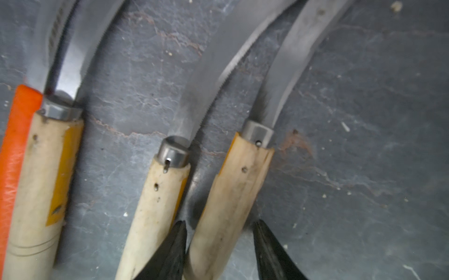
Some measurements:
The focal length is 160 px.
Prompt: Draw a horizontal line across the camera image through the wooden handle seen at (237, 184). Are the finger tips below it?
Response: yes

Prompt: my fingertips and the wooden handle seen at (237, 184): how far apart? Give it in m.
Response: 0.038 m

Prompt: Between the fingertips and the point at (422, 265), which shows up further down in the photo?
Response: the point at (422, 265)

